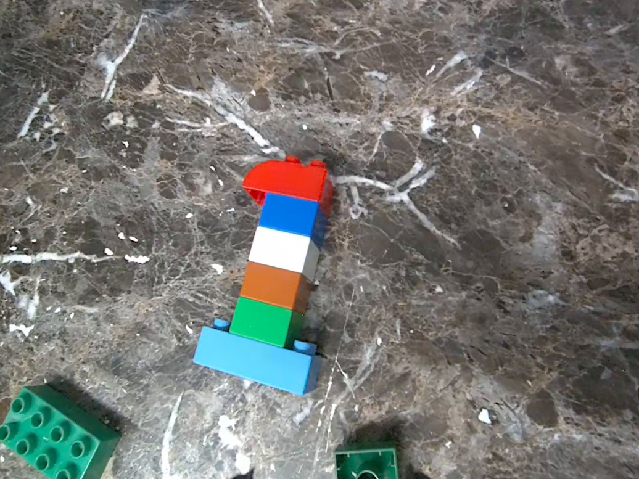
depth to the spot at pixel (208, 275): 27.0 centimeters
depth to the spot at pixel (99, 82): 32.1 centimeters
depth to the spot at pixel (580, 298): 22.7 centimeters
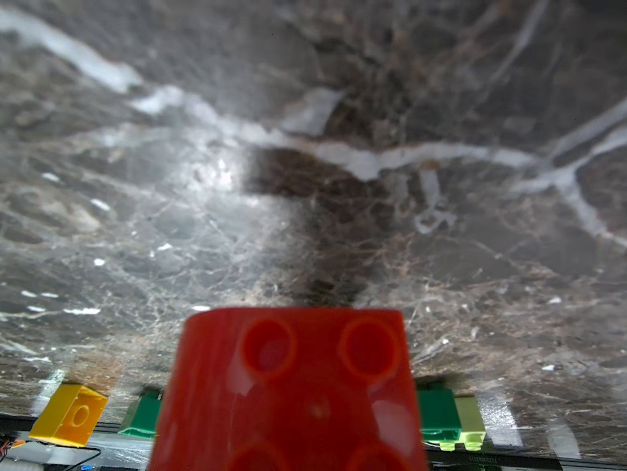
depth to the spot at pixel (618, 420): 19.8 centimeters
depth to the spot at pixel (153, 293): 10.7 centimeters
depth to the spot at pixel (232, 197): 7.2 centimeters
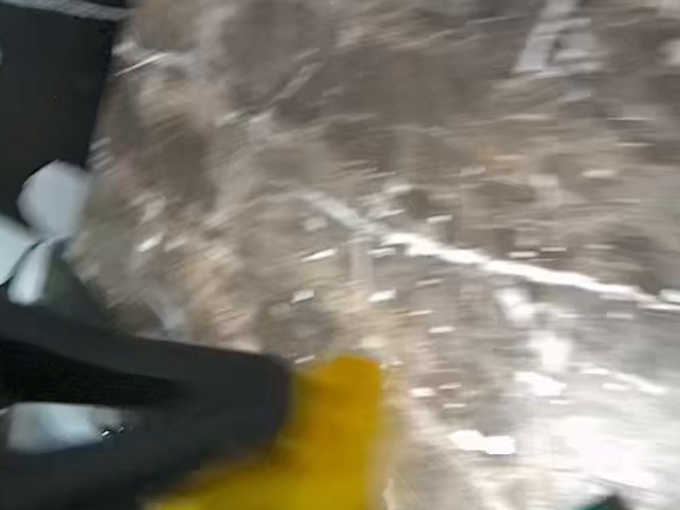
depth to the spot at pixel (145, 29): 59.3 centimeters
depth to the spot at pixel (183, 197): 54.2 centimeters
depth to the spot at pixel (486, 148): 33.3 centimeters
